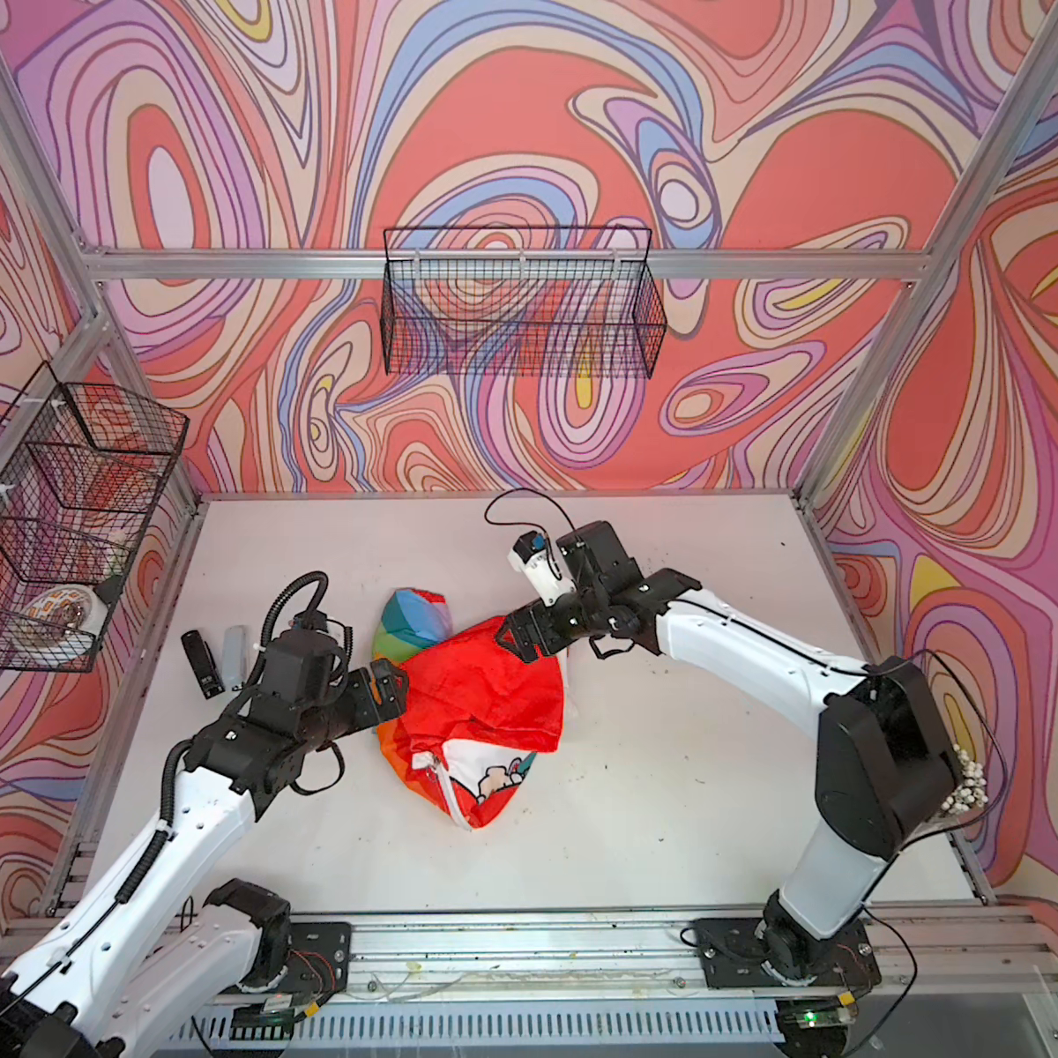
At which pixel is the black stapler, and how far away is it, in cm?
(201, 659), 96.6 cm
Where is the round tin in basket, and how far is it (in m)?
(65, 618), 0.717 m
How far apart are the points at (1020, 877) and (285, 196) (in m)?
1.277
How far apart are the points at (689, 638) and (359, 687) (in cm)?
34.9
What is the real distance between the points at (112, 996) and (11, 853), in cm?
49.3
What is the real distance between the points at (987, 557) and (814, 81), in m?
0.624
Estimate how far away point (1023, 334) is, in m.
0.774
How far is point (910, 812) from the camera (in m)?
0.476
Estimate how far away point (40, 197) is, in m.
0.815
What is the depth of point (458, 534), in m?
0.794
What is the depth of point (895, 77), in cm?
76.9
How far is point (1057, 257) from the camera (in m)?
0.726
